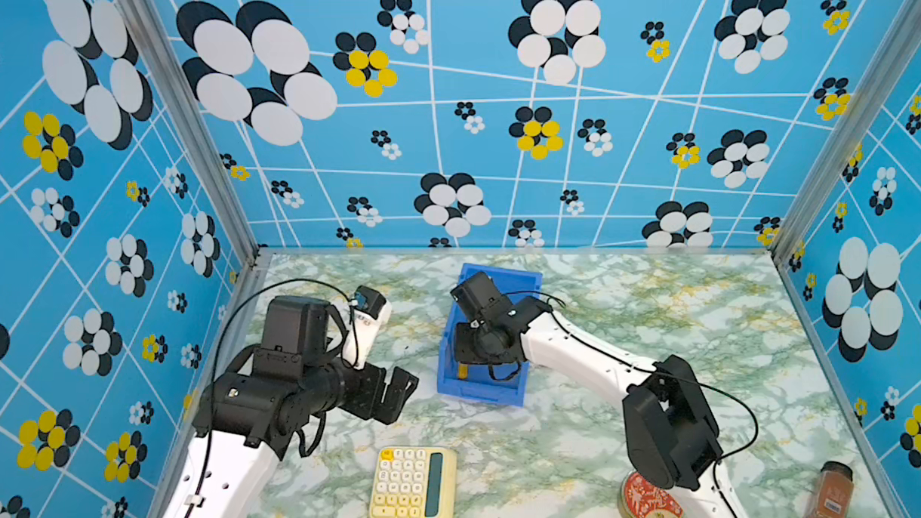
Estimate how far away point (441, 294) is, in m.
1.154
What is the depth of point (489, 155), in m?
1.084
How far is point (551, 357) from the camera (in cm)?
70.9
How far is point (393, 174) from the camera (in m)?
1.105
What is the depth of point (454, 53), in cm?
93.8
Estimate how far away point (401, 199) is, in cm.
116.8
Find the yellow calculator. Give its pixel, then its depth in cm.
(417, 487), 87.3 cm
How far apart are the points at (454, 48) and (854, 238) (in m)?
0.802
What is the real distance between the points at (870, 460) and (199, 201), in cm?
131.4
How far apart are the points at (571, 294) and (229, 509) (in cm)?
82.7
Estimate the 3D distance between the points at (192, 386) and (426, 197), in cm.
58.6
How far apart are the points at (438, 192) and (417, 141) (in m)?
0.126
